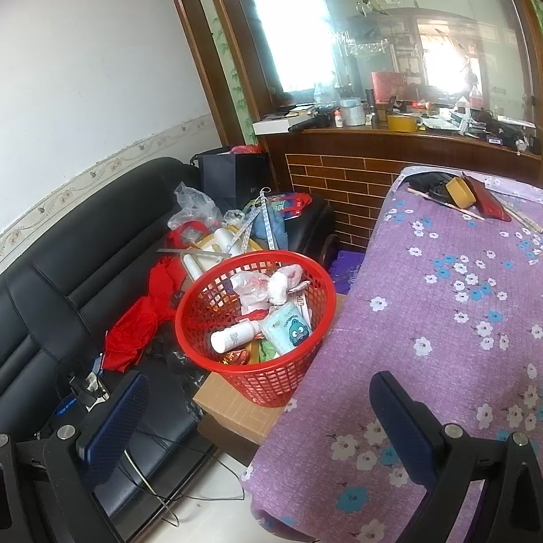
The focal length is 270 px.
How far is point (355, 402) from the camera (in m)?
0.243
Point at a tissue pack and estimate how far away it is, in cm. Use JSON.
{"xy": [286, 329], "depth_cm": 32.9}
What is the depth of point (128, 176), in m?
1.036
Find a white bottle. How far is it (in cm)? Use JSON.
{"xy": [234, 338], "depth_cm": 36.4}
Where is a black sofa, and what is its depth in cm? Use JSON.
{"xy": [41, 287], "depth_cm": 75.7}
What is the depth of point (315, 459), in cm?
20.9
